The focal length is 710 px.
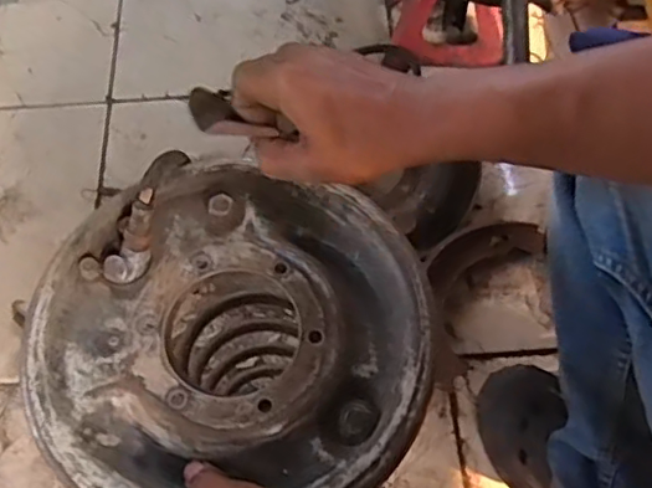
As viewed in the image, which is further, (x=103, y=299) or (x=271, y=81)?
(x=103, y=299)

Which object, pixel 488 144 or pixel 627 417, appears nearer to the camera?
pixel 488 144

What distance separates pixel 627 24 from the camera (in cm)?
105.9

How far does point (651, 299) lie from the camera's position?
1.537 ft

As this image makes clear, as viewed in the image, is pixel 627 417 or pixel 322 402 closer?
pixel 322 402

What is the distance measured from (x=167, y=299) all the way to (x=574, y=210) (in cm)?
30.2

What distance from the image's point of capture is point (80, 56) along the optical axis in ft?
3.336

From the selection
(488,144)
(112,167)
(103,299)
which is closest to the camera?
(488,144)

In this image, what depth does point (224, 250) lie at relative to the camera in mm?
511

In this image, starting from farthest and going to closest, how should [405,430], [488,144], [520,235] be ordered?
1. [520,235]
2. [405,430]
3. [488,144]

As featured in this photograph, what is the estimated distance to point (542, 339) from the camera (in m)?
0.815

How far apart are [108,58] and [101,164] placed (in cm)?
18.9

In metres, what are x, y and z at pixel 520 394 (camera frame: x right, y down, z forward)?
(0.199, 0.153, 0.724)

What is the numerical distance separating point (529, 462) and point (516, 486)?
0.045m

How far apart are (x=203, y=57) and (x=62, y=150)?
0.777 feet

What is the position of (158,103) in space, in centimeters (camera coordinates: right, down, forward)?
(-23.0, -19.3, 97.5)

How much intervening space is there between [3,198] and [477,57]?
2.125ft

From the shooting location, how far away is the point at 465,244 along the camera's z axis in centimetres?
83.9

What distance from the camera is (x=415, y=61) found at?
3.223 feet

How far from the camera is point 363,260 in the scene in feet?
1.688

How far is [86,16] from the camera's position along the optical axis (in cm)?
105.2

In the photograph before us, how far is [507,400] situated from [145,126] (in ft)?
1.907

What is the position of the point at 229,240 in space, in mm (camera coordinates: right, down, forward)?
(-70, -3, 515)
